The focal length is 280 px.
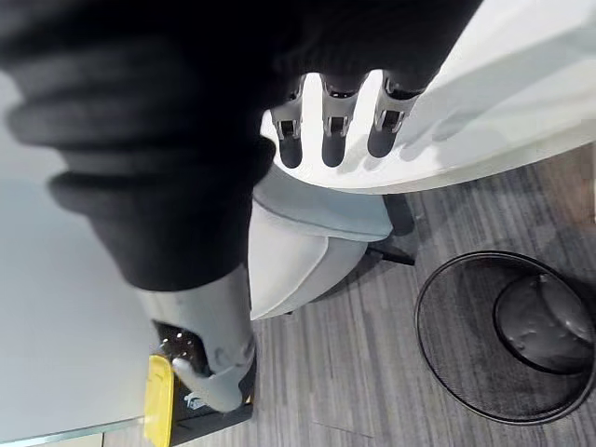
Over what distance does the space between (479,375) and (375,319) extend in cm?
28.2

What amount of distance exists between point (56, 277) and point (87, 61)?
5.848 ft

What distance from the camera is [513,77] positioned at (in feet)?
0.32

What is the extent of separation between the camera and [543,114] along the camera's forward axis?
9.1cm

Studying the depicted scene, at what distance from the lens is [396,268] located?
0.83 m

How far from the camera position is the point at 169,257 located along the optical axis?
0.06 metres

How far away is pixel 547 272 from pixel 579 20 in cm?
64.5

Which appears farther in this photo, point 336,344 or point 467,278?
point 336,344

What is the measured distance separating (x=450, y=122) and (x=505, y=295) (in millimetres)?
666

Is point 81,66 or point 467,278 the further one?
point 467,278

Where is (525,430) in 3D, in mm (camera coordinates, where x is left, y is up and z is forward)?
(-476, -398, 551)

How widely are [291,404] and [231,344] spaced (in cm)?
112.5

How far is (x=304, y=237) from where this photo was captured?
607mm

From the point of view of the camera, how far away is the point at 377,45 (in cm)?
6.7

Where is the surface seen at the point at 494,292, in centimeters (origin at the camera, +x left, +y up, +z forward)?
(-46.6, -13.5, 63.4)

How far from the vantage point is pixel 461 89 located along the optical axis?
0.12 metres

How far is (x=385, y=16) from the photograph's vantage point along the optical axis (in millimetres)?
60

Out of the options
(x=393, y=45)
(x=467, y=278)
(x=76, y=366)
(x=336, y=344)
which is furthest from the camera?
(x=76, y=366)

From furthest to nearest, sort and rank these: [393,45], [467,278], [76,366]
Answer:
[76,366]
[467,278]
[393,45]

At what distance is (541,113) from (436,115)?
0.04 metres

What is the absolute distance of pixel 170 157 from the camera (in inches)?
2.01

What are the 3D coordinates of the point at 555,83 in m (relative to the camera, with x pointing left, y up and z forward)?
(-0.085, 0.048, 0.088)

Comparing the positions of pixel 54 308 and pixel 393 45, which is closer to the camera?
pixel 393 45
